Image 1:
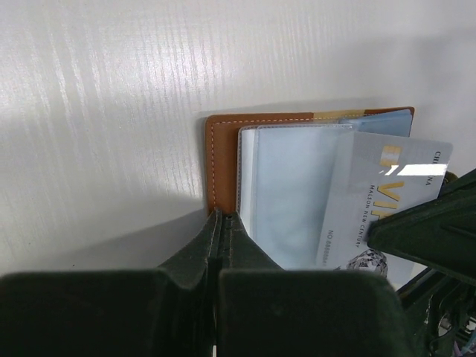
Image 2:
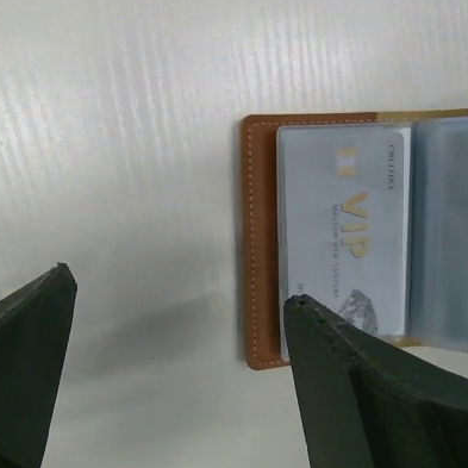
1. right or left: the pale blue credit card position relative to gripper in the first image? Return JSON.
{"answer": "right"}
